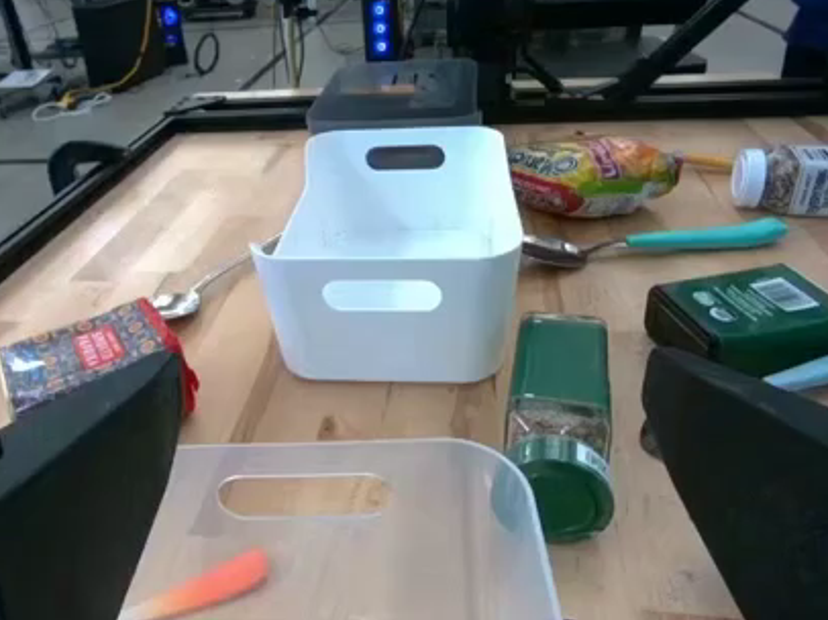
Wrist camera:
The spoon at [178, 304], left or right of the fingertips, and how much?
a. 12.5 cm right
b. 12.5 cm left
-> b.
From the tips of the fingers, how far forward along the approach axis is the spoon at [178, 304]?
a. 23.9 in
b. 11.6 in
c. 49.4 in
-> b.
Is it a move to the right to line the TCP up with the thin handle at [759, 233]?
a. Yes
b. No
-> a.
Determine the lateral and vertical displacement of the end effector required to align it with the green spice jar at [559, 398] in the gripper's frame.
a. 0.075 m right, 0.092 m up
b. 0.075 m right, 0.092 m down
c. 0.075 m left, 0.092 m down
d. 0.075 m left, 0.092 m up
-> b.
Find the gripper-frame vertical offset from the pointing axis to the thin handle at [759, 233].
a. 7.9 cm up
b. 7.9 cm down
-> b.
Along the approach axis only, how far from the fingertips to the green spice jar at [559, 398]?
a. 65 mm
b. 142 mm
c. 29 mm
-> b.
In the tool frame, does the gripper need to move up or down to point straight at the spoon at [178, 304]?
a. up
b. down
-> b.
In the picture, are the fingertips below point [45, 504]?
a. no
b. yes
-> a.
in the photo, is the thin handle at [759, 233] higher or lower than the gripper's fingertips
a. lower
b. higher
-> b.
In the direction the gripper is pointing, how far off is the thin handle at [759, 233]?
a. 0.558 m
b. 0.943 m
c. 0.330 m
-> c.
